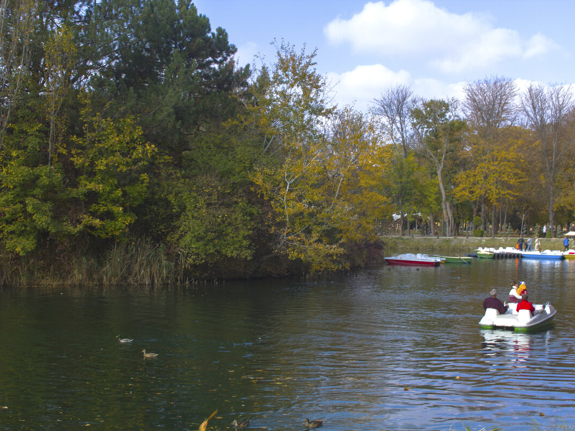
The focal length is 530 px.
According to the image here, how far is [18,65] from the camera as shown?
82.3ft

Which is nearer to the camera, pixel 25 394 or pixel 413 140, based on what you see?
pixel 25 394

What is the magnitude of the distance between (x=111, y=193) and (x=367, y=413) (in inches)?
775

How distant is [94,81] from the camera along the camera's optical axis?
26763 millimetres

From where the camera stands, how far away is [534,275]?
112 ft

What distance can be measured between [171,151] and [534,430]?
26.9 m

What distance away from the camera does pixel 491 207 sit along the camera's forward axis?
7388 centimetres

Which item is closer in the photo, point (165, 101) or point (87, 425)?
point (87, 425)

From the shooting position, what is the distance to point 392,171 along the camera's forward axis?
210 ft

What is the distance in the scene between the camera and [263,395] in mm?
10079

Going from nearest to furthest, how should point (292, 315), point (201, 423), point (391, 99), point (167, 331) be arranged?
1. point (201, 423)
2. point (167, 331)
3. point (292, 315)
4. point (391, 99)

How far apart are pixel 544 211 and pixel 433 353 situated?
6494 cm

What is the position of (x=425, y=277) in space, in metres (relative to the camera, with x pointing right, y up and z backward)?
(8.63, -3.89, -33.31)

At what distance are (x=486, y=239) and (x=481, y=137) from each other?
11.8 m

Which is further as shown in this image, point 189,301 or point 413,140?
point 413,140

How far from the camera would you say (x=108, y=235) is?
2606cm

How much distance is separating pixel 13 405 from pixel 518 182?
60092mm

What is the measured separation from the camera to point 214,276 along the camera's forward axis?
2924cm

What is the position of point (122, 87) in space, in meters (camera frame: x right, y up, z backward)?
(-8.55, 6.65, -27.79)

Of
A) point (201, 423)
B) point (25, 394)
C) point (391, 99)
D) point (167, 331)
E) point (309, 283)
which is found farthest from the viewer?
point (391, 99)

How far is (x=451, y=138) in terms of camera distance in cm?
6538

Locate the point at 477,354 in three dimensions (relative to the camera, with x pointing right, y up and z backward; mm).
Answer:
(4802, -3516, -13426)

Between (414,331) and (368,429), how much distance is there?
338 inches
